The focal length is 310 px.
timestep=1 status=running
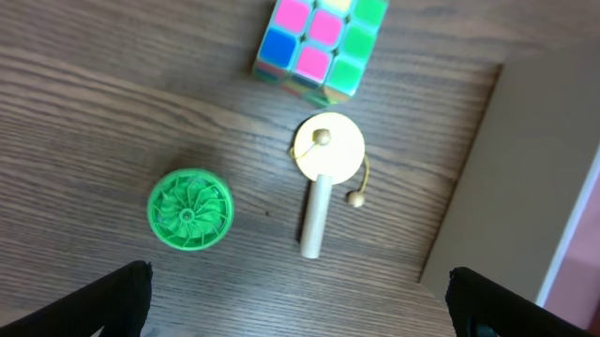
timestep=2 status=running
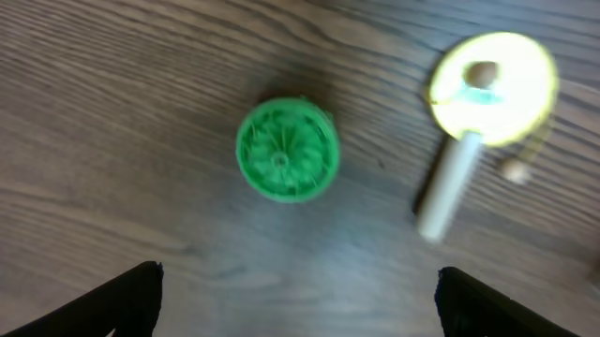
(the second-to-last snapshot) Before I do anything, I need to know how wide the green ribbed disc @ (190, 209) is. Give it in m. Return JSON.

{"answer_m": 0.051}

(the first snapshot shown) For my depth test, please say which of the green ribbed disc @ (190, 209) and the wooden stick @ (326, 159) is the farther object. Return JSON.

{"answer": "wooden stick"}

